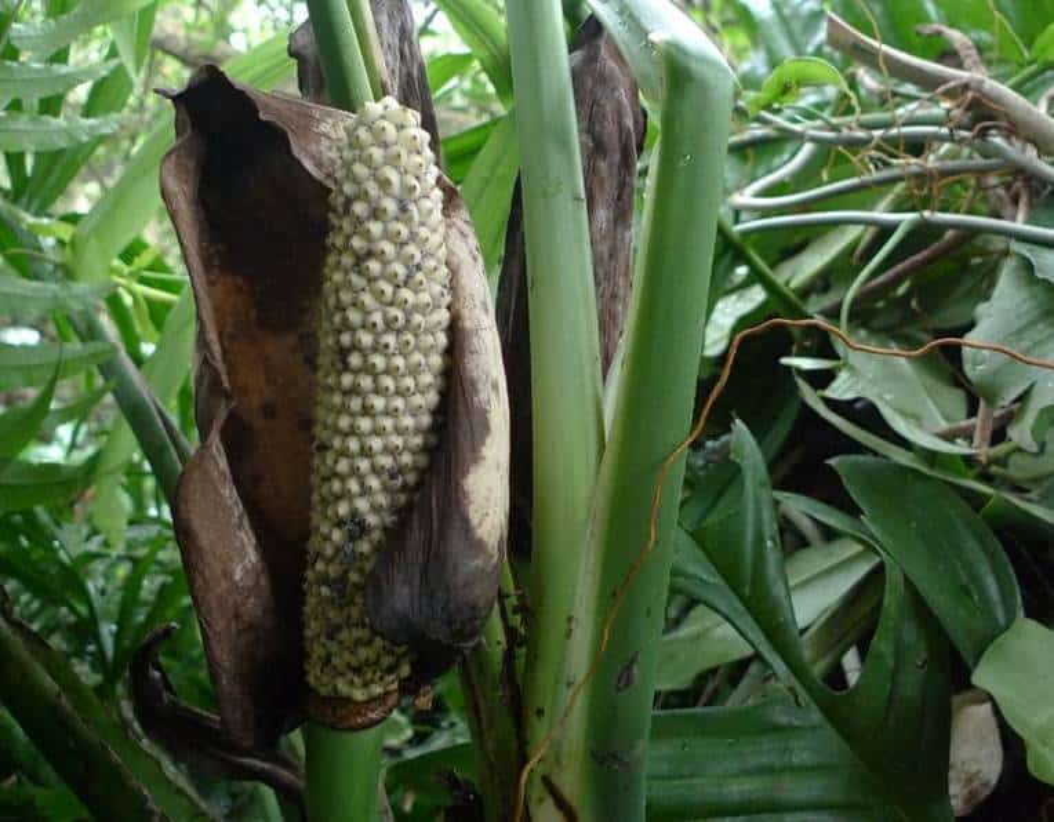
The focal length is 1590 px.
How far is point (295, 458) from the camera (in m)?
0.426
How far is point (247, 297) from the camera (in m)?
0.417
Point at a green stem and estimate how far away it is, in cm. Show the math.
Location: (653, 418)
Edges: (603, 815), (702, 37)
Size in the image = √((702 - 603)² + (815 - 37)²) = 784 px
Real size ≈ 19.5 cm
Depth = focal length × real size / size in the image = 1590 × 19.5 / 784 = 39.5 cm
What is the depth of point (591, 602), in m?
0.411
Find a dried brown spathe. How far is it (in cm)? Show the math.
Location: (272, 404)
Edges: (250, 90), (355, 724)
Size in the image = √((355 - 250)² + (724 - 90)²) = 643 px
Real size ≈ 16.2 cm
Depth = focal length × real size / size in the image = 1590 × 16.2 / 643 = 40.1 cm
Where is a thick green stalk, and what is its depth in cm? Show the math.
Location: (342, 773)
Edges: (341, 731), (344, 821)
Size in the image = √((344 - 341)² + (821 - 731)²) = 90 px
Real size ≈ 2.3 cm
Depth = focal length × real size / size in the image = 1590 × 2.3 / 90 = 40.6 cm
